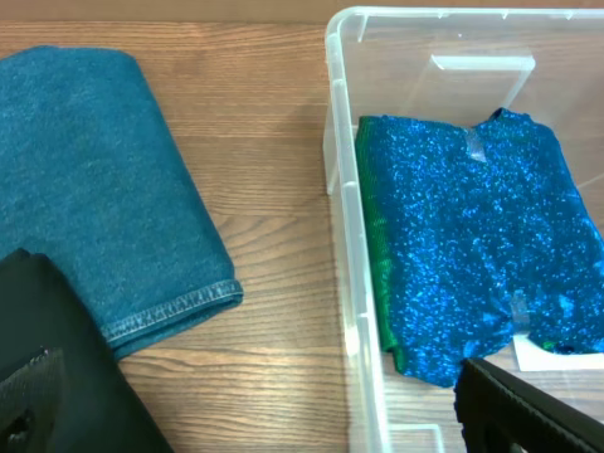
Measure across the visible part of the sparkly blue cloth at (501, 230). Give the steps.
Physical size: about 17.4 cm
Opposite edges: (389, 255), (585, 212)
Size in the image = sqrt((585 - 389)^2 + (255 - 212)^2) = 201 px
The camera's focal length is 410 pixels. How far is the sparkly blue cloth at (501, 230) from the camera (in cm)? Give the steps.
Distance = focal length * physical size / size in the image = 410 * 17.4 / 201 = 35.5 cm
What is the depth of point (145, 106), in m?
0.383
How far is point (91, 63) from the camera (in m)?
0.379
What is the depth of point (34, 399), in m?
0.084
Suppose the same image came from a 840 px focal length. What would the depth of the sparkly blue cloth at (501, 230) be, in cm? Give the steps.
Distance = focal length * physical size / size in the image = 840 * 17.4 / 201 = 72.7 cm
